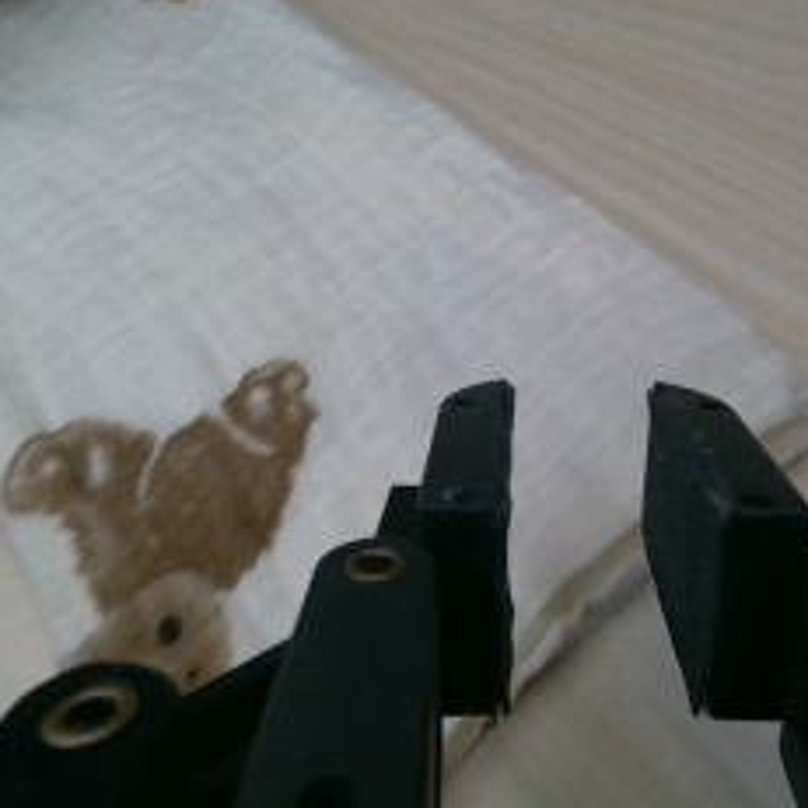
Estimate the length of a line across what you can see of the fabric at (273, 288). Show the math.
Real size ≈ 14.9 cm
Endpoints: (6, 510), (467, 129)
Size in the image = √((467 - 6)² + (510 - 129)²) = 598 px
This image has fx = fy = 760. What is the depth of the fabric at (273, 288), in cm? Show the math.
Depth = focal length × real size / size in the image = 760 × 14.9 / 598 = 18.9 cm
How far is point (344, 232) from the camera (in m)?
0.199
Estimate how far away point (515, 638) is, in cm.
13.9
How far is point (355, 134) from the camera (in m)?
0.221
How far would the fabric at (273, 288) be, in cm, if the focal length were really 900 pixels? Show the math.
Depth = focal length × real size / size in the image = 900 × 14.9 / 598 = 22.4 cm
